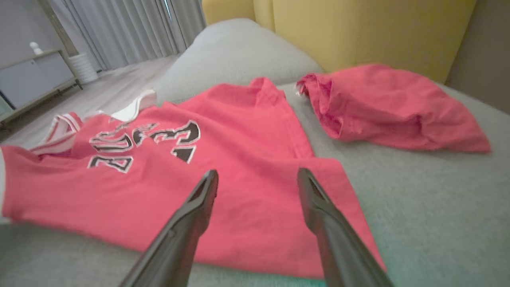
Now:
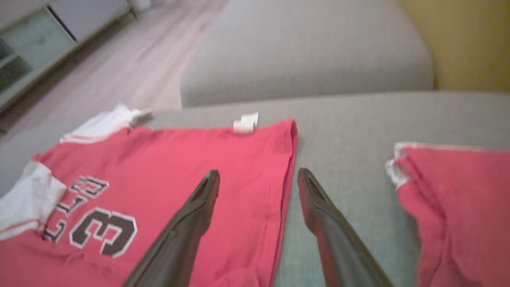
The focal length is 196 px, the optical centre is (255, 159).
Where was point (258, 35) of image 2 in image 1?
[204, 68]
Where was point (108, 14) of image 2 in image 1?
[52, 86]
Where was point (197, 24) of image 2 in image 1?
[146, 88]
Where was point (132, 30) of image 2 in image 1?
[78, 99]
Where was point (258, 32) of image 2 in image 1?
[204, 66]
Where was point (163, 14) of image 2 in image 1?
[110, 84]
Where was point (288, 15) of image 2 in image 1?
[224, 55]
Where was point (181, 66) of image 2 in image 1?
hidden
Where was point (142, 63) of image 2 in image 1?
hidden
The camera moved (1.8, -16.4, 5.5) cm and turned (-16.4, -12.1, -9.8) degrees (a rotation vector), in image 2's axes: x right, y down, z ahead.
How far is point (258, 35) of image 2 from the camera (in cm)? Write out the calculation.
Same point in image 1: (204, 68)
Lens distortion: small
Corrected for the turn = (204, 68) rotated by (16.4, 12.1, 9.8) degrees = (265, -15)
Shift in y = -15 - 35 = -50 px
Pixels from centre = -15 - 159 = -174 px
Depth = (focal length * move down - pixels from centre * move ahead) / shift = (196 * (-16.4) - (-174) * 5.5) / (-50) = (-3214.4 - (-957)) / (-50) = -2257.4 / (-50) = 45.1 cm
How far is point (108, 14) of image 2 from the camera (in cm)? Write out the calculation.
Same point in image 1: (52, 86)
Lens distortion: too large to triangulate
Depth by eye: about 198.3 cm
